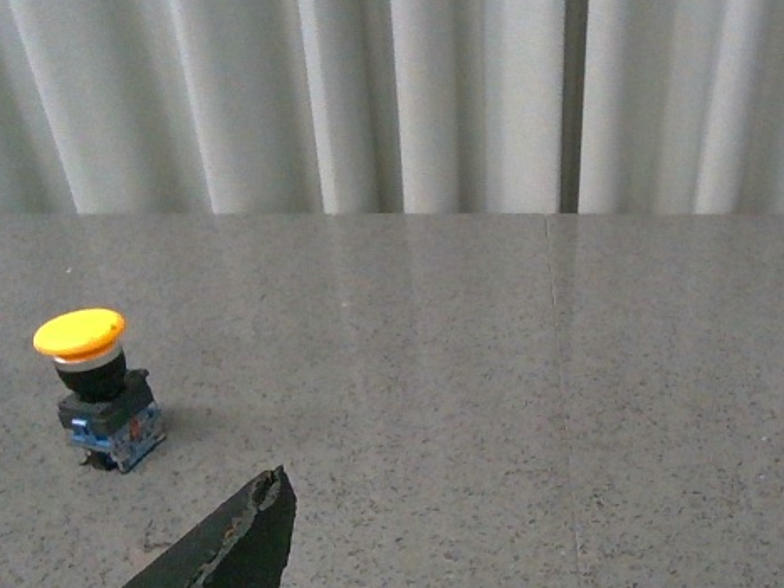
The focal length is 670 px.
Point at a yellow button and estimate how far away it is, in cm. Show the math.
Pixel: (79, 335)
Opposite edges: (36, 335), (120, 335)
Size in pixels = 120 - 36 = 84 px
Real size ~ 3.8 cm
Depth = focal length * real size / size in pixels = 670 * 3.8 / 84 = 30.3 cm
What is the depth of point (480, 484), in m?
0.33
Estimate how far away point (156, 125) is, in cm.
69.4
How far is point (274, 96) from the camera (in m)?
0.68
